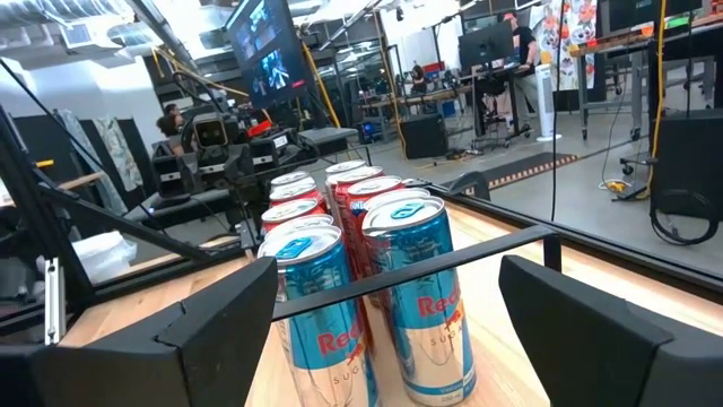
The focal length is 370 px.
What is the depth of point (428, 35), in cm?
526.4
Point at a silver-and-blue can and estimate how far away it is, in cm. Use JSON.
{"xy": [408, 236], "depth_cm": 21.4}
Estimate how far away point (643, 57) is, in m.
2.960
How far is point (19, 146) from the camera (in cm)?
60.8
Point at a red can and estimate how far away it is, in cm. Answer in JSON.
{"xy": [297, 208], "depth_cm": 33.9}
